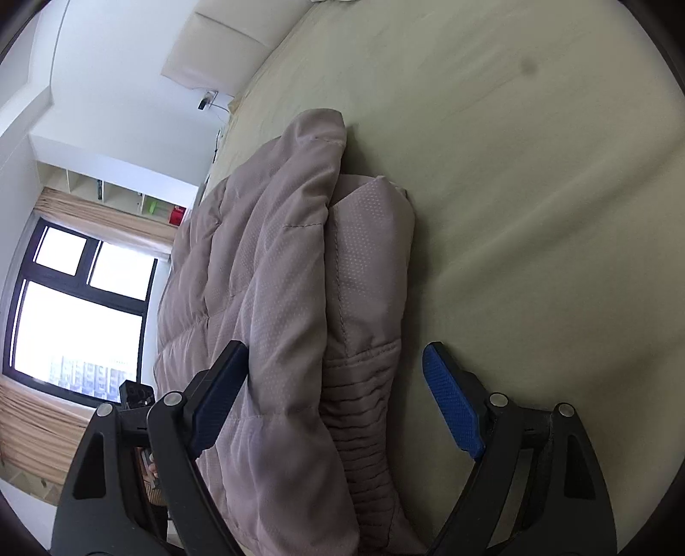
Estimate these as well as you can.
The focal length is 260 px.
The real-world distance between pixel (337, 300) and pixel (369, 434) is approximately 6 cm.
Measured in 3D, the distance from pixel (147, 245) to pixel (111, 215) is 50 cm.
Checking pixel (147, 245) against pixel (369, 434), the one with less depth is pixel (369, 434).
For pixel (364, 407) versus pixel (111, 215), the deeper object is pixel (111, 215).
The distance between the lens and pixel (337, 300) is 11 cm.
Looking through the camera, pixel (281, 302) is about 10 cm away.
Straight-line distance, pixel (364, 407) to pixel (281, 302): 6 cm.
